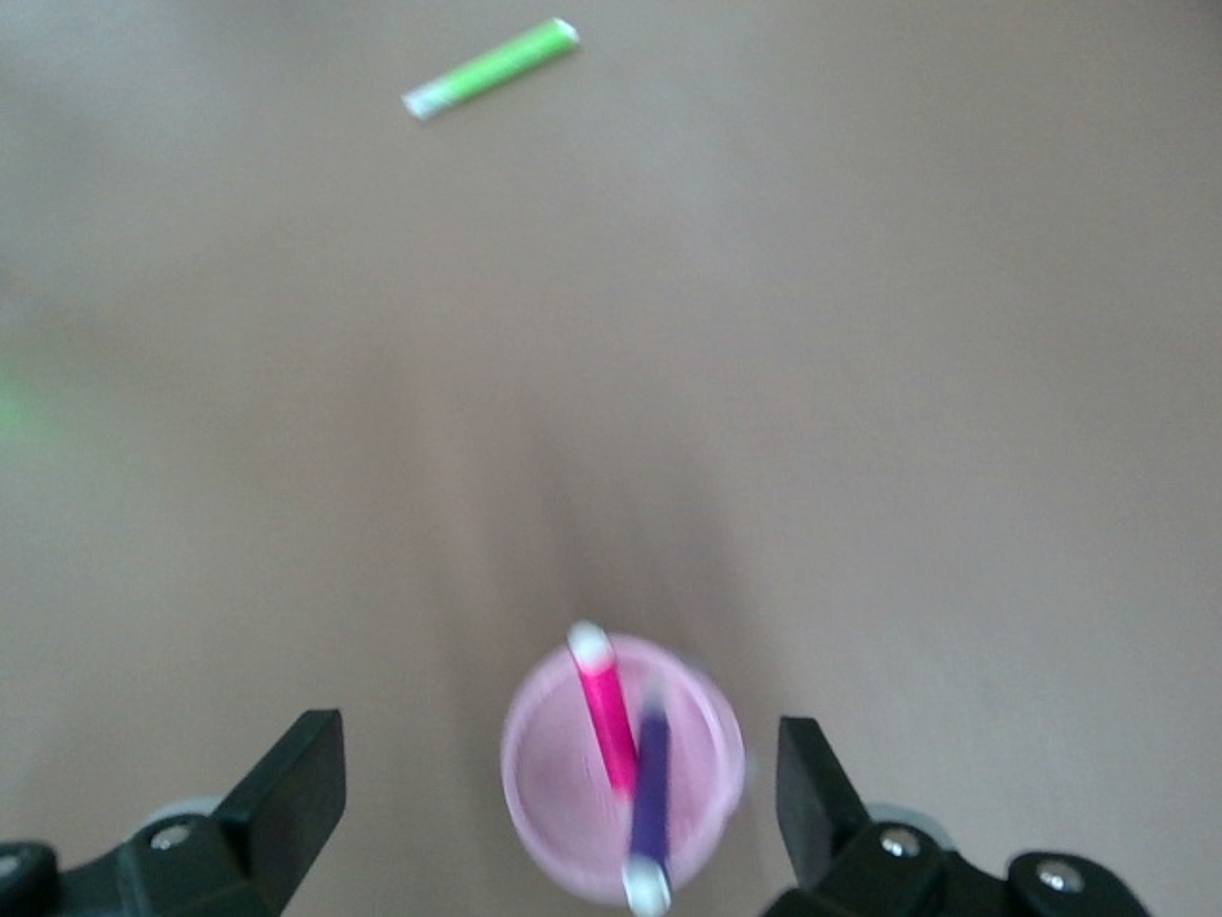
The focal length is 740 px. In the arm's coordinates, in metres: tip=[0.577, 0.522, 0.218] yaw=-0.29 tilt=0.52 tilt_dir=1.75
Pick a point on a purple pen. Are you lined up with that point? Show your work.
Purple pen: at (646, 883)
Spot straight below the gripper: (677, 724)
Gap right in the image ≈ -0.005 m
Gap up in the image ≈ -0.050 m
Image right, in the arm's axes = (cos(yaw), sin(yaw)) = (cos(-0.29), sin(-0.29)) = (0.958, -0.286)
Image up, in the arm's axes = (-sin(yaw), cos(yaw)) = (0.286, 0.958)
Move = gap right × image right + gap up × image up = -0.005 × (0.958, -0.286) + (-0.050) × (0.286, 0.958) = (-0.019, -0.046) m
Goal = tip + move = (0.577, 0.522) + (-0.019, -0.046) = (0.558, 0.476) m
Distance to move = √((-0.019)² + (-0.046)²) = 0.050 m
Lined up (within 0.02 m)? 0.050 ≥ 0.02, so no
